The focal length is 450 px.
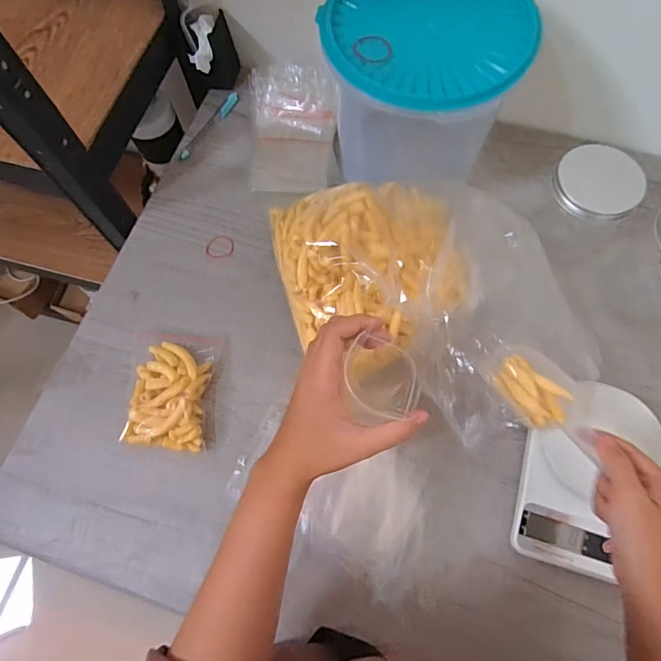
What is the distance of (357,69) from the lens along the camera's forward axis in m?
0.415

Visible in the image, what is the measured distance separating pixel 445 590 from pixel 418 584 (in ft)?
0.084

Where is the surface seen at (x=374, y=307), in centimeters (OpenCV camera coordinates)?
(4.5, -2.3, 45.9)

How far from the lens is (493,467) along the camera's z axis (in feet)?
1.509

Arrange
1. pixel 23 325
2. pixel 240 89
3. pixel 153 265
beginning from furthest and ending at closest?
pixel 23 325 > pixel 240 89 > pixel 153 265

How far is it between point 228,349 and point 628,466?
394mm

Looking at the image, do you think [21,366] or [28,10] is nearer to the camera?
[28,10]

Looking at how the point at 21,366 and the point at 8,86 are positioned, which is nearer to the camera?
the point at 8,86

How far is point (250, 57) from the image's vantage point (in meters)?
0.679

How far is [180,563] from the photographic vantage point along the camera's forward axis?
0.442 meters

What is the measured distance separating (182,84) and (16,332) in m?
1.307

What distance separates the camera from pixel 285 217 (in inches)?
20.31

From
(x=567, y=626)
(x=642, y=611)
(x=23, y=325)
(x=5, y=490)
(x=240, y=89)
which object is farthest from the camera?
(x=23, y=325)

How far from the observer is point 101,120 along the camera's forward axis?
1.732 feet

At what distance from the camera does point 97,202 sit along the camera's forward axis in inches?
21.54

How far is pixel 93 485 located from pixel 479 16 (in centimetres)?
61.9

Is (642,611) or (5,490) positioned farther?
(5,490)

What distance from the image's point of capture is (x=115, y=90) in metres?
0.543

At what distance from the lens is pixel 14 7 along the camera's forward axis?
60.2 cm

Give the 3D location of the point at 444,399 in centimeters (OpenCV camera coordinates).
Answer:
(9.6, 5.7, 37.4)

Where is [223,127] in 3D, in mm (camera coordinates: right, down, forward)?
(-150, -286, 627)

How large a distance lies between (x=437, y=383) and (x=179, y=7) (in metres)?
0.610

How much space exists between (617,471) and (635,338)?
0.244 metres
